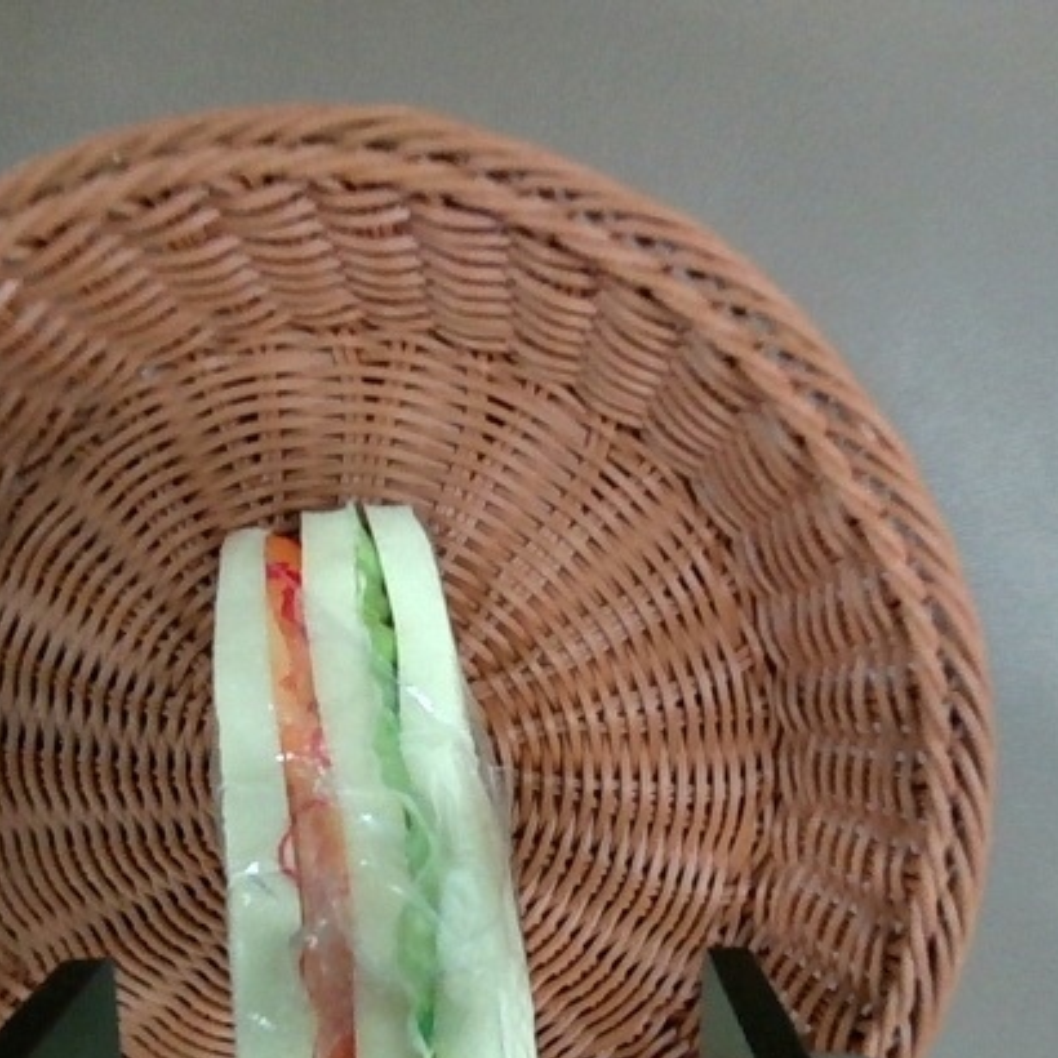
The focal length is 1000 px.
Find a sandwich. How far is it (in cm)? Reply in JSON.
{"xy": [372, 775], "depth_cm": 19.1}
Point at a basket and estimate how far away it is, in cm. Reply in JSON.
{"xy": [754, 514], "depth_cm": 23.6}
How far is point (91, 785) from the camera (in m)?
0.255
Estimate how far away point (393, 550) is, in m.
0.220
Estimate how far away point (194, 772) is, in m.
0.254
